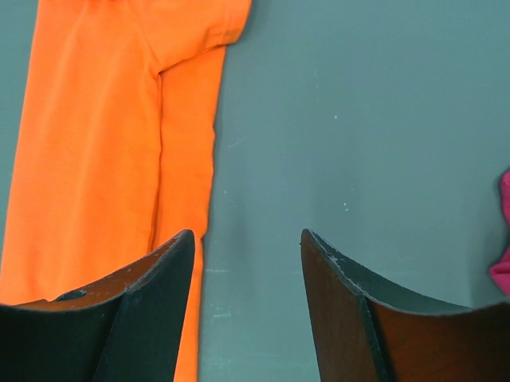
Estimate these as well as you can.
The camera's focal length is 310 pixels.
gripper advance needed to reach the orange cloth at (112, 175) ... 11 centimeters
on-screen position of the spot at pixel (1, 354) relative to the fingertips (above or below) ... below
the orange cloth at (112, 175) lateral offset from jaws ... left 12 centimeters
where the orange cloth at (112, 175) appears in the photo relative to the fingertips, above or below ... above
